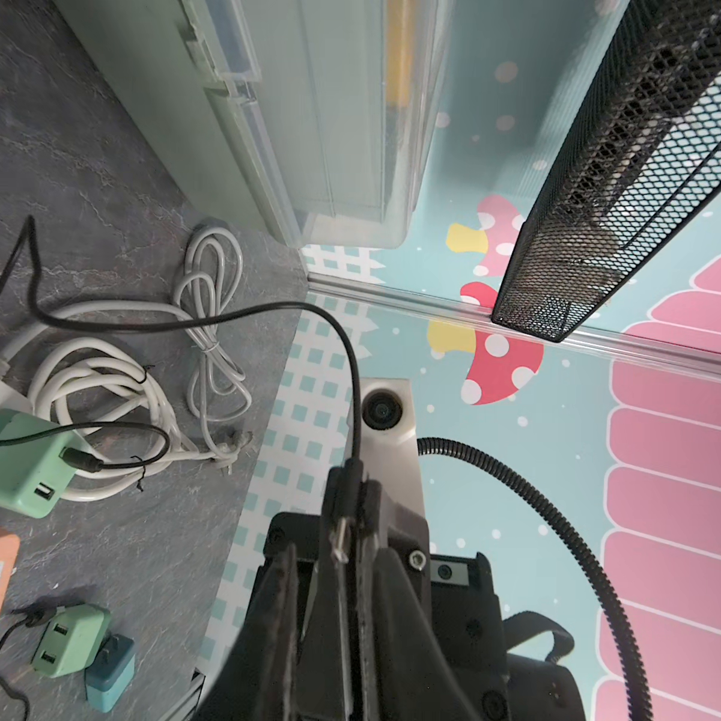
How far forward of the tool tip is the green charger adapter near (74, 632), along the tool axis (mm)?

~130 millimeters.

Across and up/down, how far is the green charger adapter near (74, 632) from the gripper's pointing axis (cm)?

Left by 20.5 centimeters, down by 24.7 centimeters.

